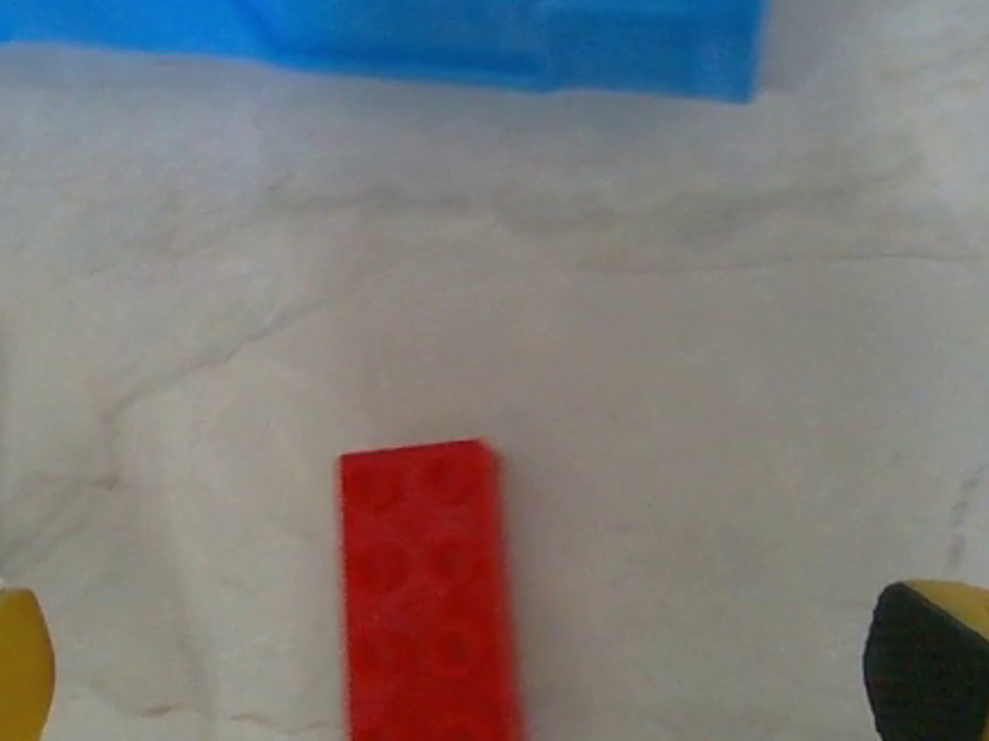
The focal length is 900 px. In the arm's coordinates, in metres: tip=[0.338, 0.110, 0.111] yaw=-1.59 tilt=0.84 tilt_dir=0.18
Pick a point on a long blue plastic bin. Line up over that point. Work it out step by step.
Long blue plastic bin: pixel (412, 5)
Where the gripper would land: (563, 631)
Error right in the image ~ -0.017 m
Error up in the image ~ 0.118 m
Image right, in the arm's axes = (cos(yaw), sin(yaw)) = (cos(-1.59), sin(-1.59)) = (-0.019, -1.000)
Image up, in the arm's axes = (-sin(yaw), cos(yaw)) = (1.000, -0.019)
Move = error right * image right + error up * image up = -0.017 * (-0.019, -1.000) + 0.118 * (1.000, -0.019) = (0.118, 0.015) m
Target = tip + move = (0.338, 0.110) + (0.118, 0.015) = (0.456, 0.125) m
Distance to move = sqrt(0.118**2 + 0.015**2) = 0.119 m
Lined up before moving (within 0.02 m)? 0.119 >= 0.02, so no
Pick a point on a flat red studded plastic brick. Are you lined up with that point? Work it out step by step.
Flat red studded plastic brick: pixel (430, 614)
Where the gripper would land: (563, 631)
Error right in the image ~ -0.023 m
Error up in the image ~ 0.004 m
Image right, in the arm's axes = (cos(yaw), sin(yaw)) = (cos(-1.59), sin(-1.59)) = (-0.019, -1.000)
Image up, in the arm's axes = (-sin(yaw), cos(yaw)) = (1.000, -0.019)
Move = error right * image right + error up * image up = -0.023 * (-0.019, -1.000) + 0.004 * (1.000, -0.019) = (0.004, 0.023) m
Target = tip + move = (0.338, 0.110) + (0.004, 0.023) = (0.342, 0.133) m
Distance to move = sqrt(0.004**2 + 0.023**2) = 0.023 m
Lined up (within 0.02 m)? 0.023 >= 0.02, so no
